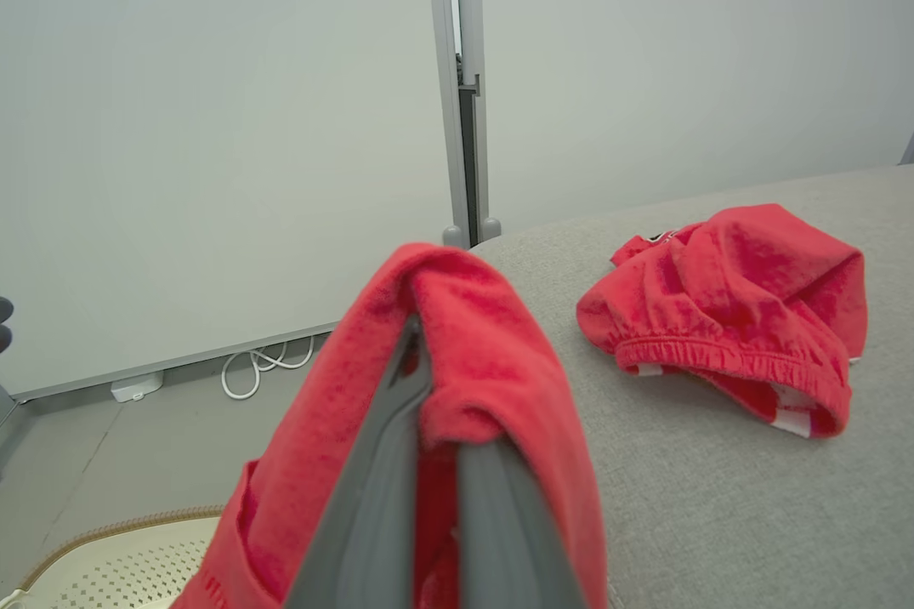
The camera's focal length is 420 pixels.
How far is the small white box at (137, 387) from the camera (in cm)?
84.0
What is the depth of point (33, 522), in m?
0.644
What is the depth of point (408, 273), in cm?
8.7
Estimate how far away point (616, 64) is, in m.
0.706
